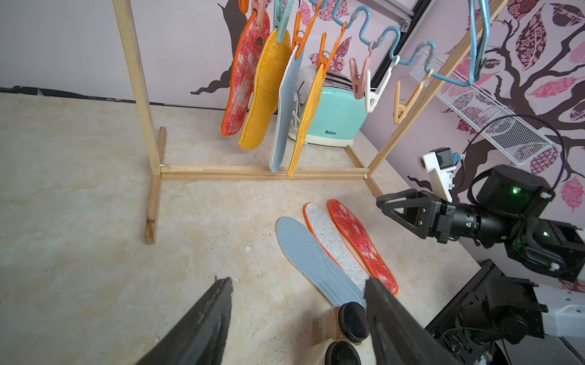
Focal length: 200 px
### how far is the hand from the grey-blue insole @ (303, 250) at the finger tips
0.353 meters

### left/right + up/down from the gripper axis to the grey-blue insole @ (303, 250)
right: 0.019 meters, then down: 0.241 meters

